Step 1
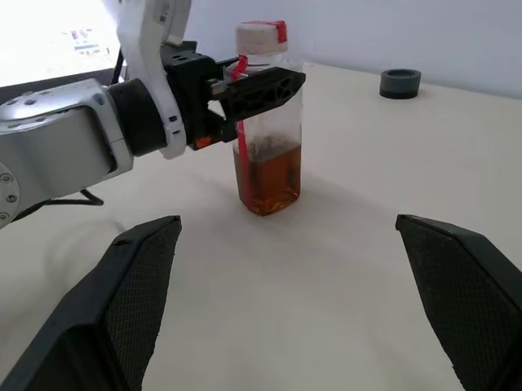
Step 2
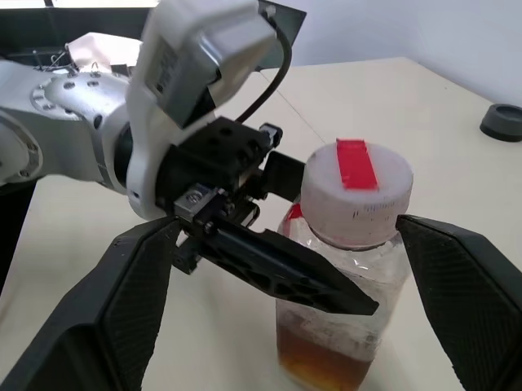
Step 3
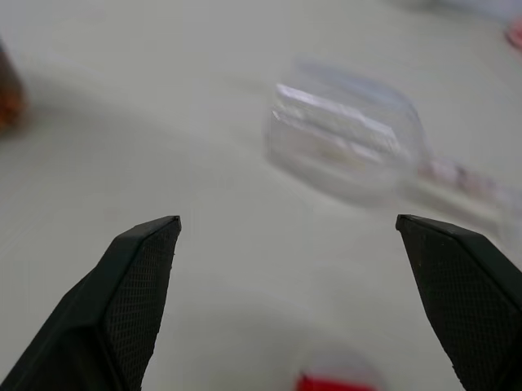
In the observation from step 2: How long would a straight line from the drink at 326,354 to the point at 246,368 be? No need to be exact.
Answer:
About 0.08m.
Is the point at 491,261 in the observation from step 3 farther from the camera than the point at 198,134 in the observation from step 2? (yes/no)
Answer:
No.
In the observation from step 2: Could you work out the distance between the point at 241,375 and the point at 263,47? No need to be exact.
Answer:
About 0.21m.
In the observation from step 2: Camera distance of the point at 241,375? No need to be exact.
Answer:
About 0.22m.
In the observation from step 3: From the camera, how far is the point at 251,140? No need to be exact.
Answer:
About 0.23m.
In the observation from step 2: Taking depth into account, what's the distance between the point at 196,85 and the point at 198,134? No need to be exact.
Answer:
About 0.05m.
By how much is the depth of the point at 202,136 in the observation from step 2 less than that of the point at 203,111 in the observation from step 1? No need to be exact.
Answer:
0.06m.
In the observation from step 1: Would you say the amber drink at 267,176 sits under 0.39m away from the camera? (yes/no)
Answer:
Yes.
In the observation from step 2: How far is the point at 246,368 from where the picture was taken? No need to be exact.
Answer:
About 0.23m.
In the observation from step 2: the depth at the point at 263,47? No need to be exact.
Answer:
About 0.12m.
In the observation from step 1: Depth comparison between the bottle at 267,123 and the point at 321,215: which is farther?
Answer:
The point at 321,215.
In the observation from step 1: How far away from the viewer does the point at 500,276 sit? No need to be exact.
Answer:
About 0.06m.
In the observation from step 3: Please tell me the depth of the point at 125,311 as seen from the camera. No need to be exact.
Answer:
About 0.06m.
